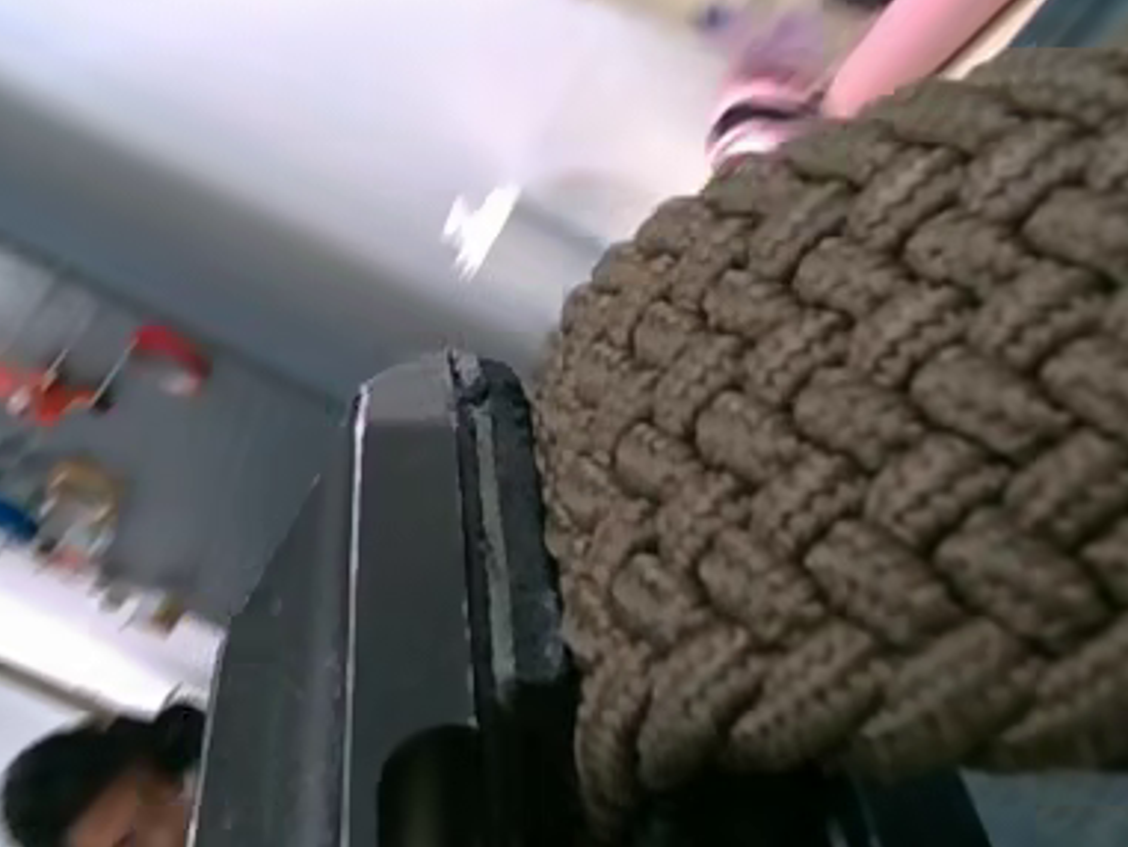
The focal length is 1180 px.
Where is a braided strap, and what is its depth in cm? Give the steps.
Pixel: (978, 436)
Edge pixels: (968, 80), (1009, 769)
Apparent size = sqrt((1009 - 968)**2 + (769 - 80)**2) = 690 px
Real size ~ 3.6 cm
Depth = focal length * real size / apparent size = 1180 * 3.6 / 690 = 6.2 cm
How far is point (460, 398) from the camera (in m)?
0.075
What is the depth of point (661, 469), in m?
0.063
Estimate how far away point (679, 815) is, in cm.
6.0
